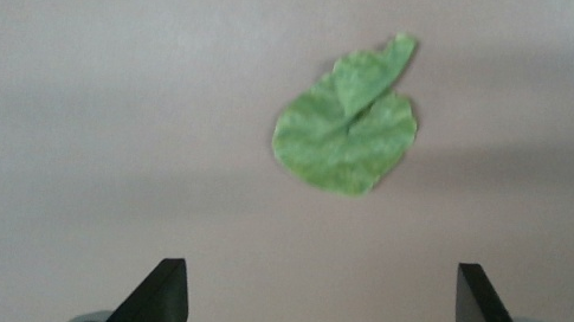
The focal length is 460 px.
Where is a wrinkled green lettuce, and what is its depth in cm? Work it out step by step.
Pixel: (349, 129)
Edges: (323, 77), (401, 154)
Span in the image = √((401 - 323)² + (154 - 77)²) = 110 px
True span ≈ 9.0 cm
Distance = focal length · true span / span in the image = 460 · 9.0 / 110 = 37.6 cm
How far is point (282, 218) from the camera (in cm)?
39.3
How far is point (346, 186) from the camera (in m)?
0.383
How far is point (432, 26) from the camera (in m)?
0.364
